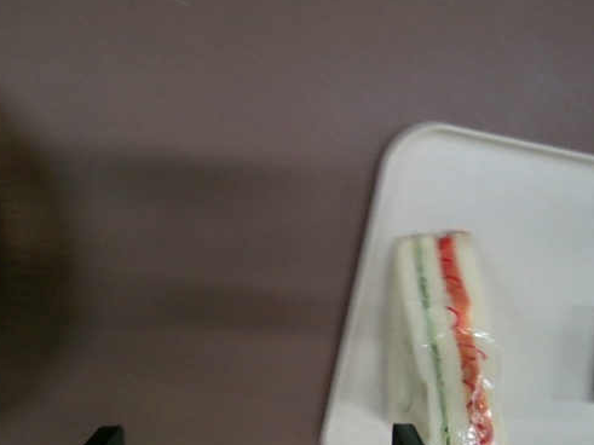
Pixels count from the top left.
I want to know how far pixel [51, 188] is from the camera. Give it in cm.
I'd say 33 centimeters.
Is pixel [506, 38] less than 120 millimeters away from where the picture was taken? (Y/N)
N.
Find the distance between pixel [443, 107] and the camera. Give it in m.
It's about 0.30 meters away.
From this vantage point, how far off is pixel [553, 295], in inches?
Roughly 13 inches.
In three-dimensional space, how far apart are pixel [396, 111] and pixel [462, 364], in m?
approx 0.16 meters
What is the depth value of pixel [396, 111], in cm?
Roughly 31 centimeters from the viewpoint.
